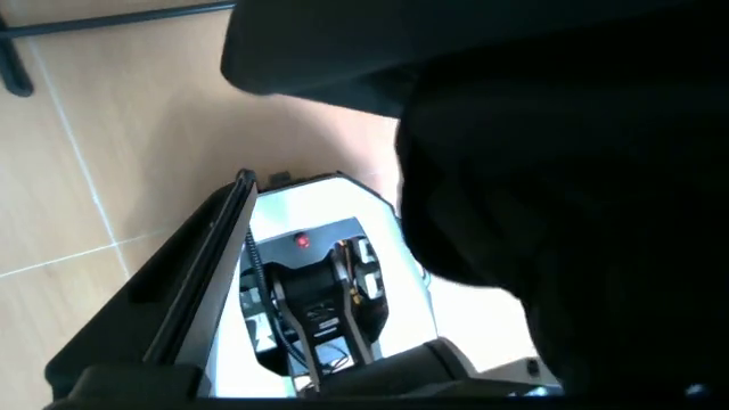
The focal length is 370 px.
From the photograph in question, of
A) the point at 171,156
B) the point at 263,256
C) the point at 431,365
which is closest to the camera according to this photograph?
the point at 431,365

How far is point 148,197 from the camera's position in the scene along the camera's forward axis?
0.962m

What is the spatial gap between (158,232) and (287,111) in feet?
1.556

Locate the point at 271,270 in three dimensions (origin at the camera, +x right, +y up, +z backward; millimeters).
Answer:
(-209, -151, -880)

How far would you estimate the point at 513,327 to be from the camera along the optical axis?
4.518ft

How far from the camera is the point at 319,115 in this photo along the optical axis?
106.2 cm

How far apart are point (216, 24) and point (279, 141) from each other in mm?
329

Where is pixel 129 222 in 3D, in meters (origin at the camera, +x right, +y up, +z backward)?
(-0.596, -0.042, -0.958)

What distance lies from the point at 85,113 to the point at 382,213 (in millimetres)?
747

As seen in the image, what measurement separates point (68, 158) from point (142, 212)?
0.663 ft

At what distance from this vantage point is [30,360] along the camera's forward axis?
92.2 centimetres

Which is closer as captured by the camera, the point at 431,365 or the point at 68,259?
the point at 431,365

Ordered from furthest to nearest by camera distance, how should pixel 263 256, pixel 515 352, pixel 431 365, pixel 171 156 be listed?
pixel 515 352 → pixel 171 156 → pixel 263 256 → pixel 431 365

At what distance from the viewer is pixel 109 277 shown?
959mm

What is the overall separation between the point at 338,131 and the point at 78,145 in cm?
65.1

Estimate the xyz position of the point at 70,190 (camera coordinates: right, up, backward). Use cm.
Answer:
(-70.6, 3.8, -90.1)

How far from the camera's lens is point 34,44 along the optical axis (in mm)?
831

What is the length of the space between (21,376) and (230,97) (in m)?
0.868

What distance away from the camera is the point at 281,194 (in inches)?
31.85

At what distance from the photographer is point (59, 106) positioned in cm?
86.6

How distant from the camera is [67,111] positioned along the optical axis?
872 millimetres
